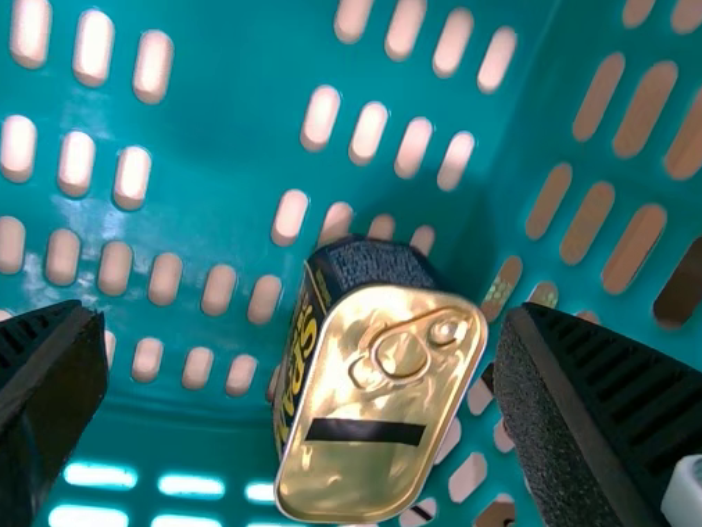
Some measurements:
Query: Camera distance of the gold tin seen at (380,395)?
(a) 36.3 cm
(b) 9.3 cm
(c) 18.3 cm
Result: (c) 18.3 cm
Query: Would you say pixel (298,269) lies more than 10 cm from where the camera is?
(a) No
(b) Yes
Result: (b) Yes
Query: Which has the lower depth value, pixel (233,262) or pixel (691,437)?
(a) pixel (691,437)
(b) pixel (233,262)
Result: (a) pixel (691,437)
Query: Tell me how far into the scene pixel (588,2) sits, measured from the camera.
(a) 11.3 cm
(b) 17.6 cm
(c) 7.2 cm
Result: (b) 17.6 cm
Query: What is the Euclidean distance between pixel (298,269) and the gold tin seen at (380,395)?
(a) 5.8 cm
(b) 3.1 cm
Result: (a) 5.8 cm
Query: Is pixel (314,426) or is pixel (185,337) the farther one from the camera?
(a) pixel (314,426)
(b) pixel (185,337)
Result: (b) pixel (185,337)
